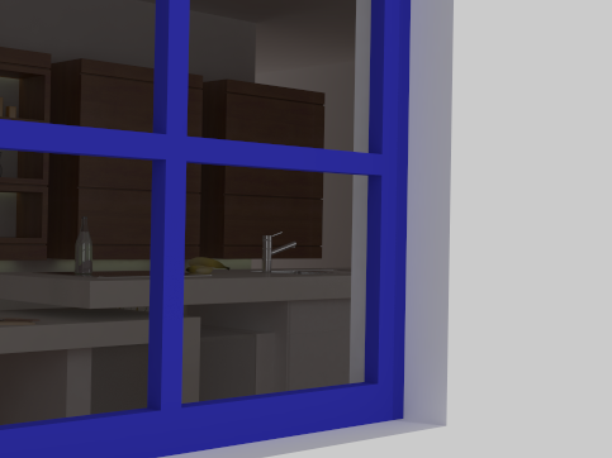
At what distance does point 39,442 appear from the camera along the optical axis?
1.27 m

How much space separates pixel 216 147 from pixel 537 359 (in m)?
0.67

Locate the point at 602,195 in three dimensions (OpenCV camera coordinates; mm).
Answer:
(507, -57, 1895)

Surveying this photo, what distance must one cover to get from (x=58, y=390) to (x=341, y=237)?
5.83 metres

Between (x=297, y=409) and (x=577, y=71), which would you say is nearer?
(x=297, y=409)

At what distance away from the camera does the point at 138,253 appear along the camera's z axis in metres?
7.05

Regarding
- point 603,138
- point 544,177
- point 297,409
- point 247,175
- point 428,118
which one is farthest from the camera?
point 247,175

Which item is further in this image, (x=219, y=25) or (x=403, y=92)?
(x=219, y=25)

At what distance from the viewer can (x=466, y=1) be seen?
5.39 ft

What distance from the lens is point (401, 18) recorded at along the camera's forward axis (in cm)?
167

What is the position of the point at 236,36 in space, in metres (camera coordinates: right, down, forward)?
(-0.49, -1.38, 8.03)

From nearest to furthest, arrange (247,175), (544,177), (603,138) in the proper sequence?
(544,177) → (603,138) → (247,175)

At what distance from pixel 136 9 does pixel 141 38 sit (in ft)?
0.63

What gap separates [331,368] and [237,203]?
280 cm

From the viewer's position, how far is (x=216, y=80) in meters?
7.91

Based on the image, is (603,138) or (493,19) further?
(603,138)

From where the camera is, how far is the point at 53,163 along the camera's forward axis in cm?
697

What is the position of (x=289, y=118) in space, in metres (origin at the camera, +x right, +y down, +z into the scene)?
(-0.11, -0.78, 7.89)

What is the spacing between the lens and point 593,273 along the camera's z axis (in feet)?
6.16

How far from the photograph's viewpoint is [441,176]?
163 centimetres

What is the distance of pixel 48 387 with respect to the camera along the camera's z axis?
4280 millimetres

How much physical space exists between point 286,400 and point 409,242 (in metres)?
0.32

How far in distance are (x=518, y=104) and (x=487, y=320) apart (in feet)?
1.12
